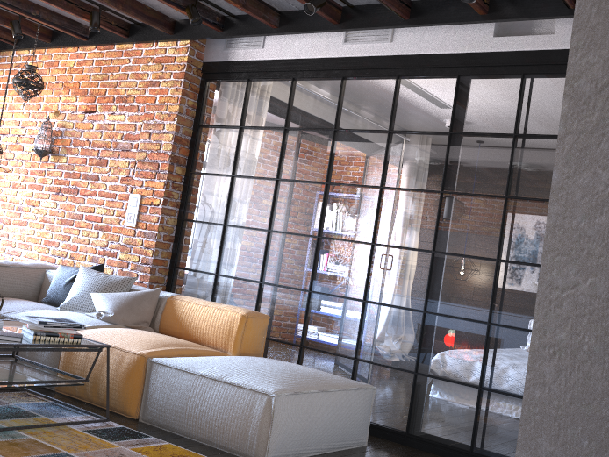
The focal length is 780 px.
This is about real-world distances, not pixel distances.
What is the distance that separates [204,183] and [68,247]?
138cm

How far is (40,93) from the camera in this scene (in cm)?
658

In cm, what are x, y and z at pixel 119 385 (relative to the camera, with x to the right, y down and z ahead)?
(-102, 87, 429)

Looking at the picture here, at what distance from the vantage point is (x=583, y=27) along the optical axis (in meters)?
0.65

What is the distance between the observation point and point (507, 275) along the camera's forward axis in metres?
4.57

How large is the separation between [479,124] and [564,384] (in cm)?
432

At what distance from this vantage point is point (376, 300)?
502cm

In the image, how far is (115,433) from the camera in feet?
12.7

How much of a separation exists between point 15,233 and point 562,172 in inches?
270

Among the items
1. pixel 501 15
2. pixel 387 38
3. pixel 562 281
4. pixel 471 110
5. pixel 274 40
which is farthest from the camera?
pixel 274 40

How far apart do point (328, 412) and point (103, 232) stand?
2.90 metres

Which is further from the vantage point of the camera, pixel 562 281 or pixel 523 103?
pixel 523 103

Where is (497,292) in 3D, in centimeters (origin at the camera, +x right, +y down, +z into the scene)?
(112, 37, 459)

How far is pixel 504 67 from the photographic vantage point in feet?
15.5

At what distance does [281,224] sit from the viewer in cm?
553

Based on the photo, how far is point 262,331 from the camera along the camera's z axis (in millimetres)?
5047

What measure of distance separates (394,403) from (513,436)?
0.76 metres

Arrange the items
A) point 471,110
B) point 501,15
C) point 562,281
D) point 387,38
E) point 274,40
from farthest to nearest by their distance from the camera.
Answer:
point 274,40
point 387,38
point 471,110
point 501,15
point 562,281

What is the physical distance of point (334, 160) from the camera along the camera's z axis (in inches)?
210

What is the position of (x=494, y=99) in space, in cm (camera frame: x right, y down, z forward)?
(116, -79, 475)

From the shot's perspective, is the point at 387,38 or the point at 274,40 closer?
the point at 387,38

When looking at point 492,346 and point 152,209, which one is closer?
point 492,346

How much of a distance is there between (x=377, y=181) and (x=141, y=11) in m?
2.23
